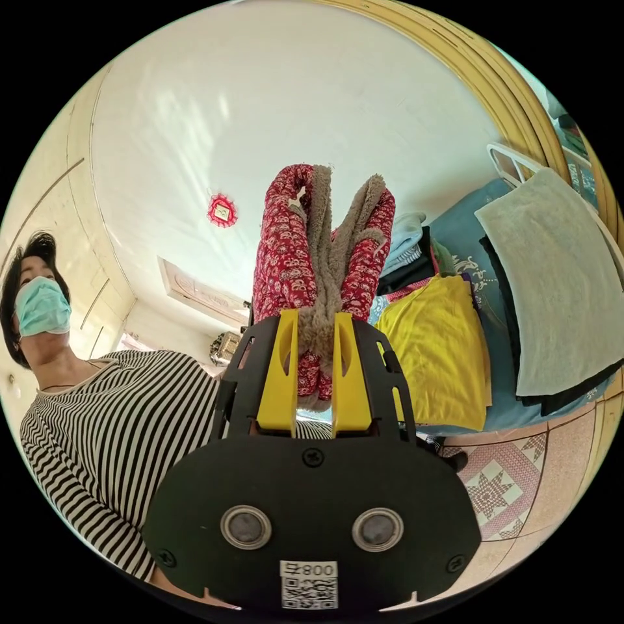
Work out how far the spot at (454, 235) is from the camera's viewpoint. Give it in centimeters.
80.4 cm
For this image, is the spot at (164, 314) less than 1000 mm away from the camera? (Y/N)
N
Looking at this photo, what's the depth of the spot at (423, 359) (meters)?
0.577 m
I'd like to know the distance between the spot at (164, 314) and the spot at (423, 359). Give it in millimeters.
4389 mm
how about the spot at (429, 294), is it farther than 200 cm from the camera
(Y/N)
N
